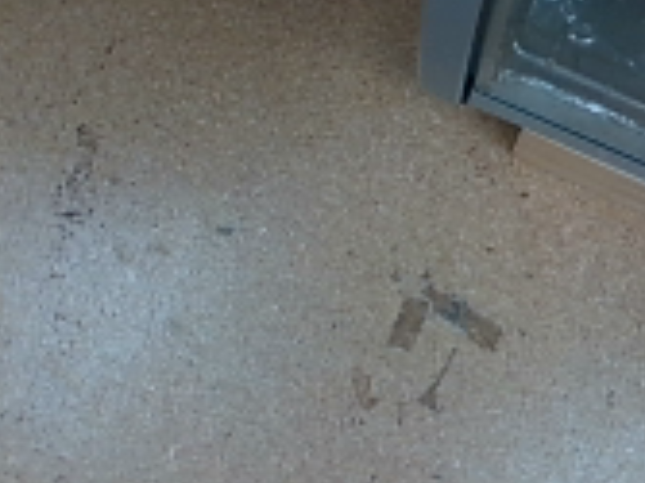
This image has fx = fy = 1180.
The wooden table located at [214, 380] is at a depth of 51 cm.
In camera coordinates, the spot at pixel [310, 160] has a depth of 51 cm.
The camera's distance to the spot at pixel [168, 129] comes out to 52 cm.
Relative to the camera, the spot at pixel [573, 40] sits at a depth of 42 cm.
